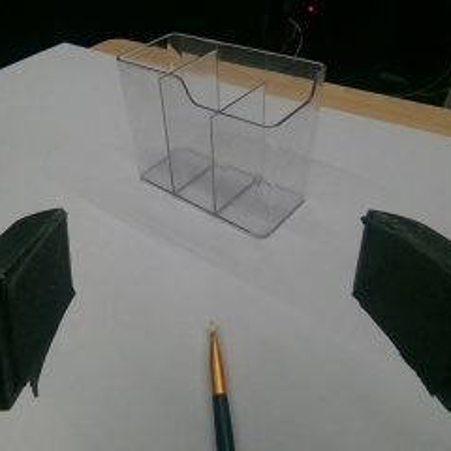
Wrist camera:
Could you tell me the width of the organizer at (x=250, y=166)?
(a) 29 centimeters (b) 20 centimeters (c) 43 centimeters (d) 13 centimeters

d

